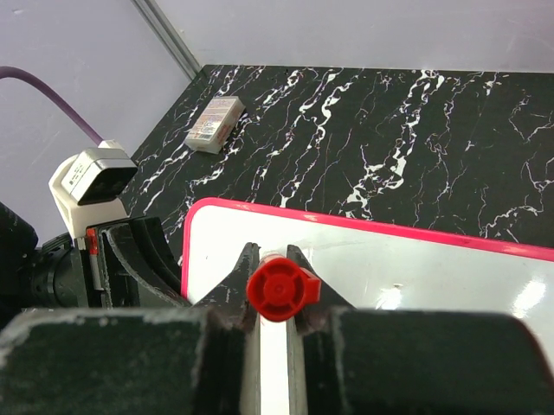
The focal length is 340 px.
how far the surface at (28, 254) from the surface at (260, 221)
I get 202 mm.
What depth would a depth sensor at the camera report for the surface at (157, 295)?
Looks like 258 mm.
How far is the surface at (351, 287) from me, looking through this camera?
That's 208 mm.
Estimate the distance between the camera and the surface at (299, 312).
That's 79 mm.
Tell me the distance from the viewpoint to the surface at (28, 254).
Estimated at 277 mm.
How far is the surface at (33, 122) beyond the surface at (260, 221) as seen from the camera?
350 mm farther.
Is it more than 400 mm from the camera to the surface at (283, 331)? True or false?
False.
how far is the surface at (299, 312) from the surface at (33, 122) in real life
Somewhere around 688 mm.
